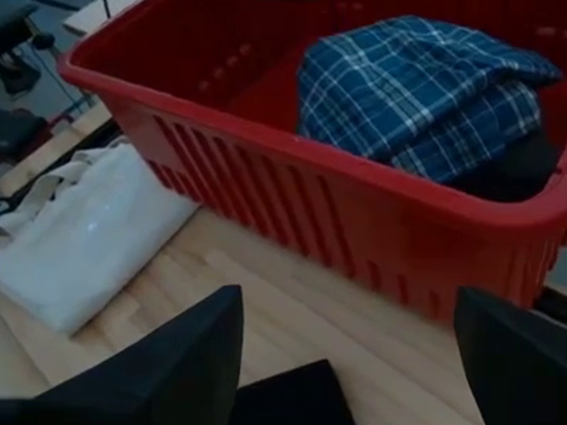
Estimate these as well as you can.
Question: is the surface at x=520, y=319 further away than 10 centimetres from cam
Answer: No

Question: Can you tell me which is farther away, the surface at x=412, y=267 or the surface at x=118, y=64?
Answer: The surface at x=118, y=64

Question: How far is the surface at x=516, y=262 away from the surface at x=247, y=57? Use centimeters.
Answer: 57.8 centimetres

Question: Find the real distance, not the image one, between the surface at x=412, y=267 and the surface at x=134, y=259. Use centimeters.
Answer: 39.1 centimetres

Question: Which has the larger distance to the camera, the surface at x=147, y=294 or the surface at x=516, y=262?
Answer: The surface at x=147, y=294

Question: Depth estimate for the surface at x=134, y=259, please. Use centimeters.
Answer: 62.7 centimetres

